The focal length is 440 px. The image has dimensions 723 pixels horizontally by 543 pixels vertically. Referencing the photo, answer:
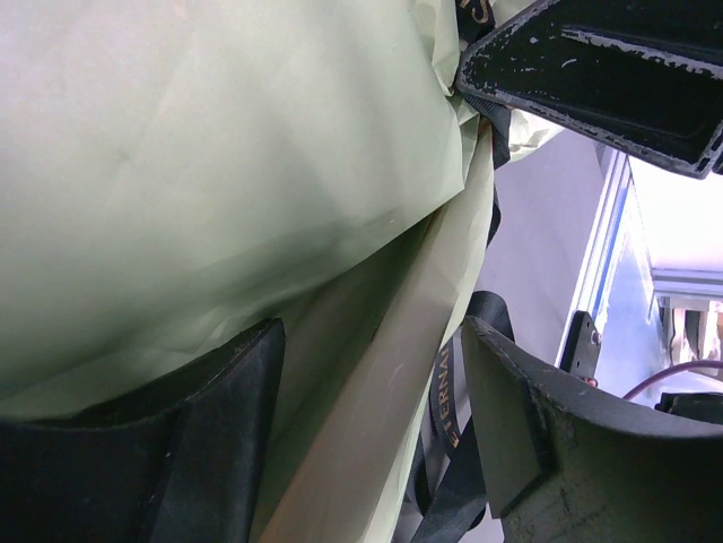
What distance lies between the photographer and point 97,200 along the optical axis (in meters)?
0.10

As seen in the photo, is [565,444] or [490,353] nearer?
[565,444]

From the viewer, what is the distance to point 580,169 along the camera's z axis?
392 millimetres

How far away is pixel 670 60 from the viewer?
0.12 m

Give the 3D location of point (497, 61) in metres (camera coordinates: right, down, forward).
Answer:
(0.042, -0.068, 0.142)

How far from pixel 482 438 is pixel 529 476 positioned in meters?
0.04

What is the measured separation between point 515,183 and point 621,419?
9.83 inches

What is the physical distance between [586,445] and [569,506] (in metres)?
0.01

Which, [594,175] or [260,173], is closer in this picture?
[260,173]

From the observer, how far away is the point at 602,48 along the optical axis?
0.404 feet

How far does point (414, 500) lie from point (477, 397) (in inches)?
4.98

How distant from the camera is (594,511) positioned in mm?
63

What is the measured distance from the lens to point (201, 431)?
8.2cm

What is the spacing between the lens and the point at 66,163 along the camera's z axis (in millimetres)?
90

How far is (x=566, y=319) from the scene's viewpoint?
0.39 metres

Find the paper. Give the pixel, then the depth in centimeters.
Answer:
(203, 170), 10.9 centimeters

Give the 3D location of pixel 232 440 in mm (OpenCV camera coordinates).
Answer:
(-30, 38, 99)
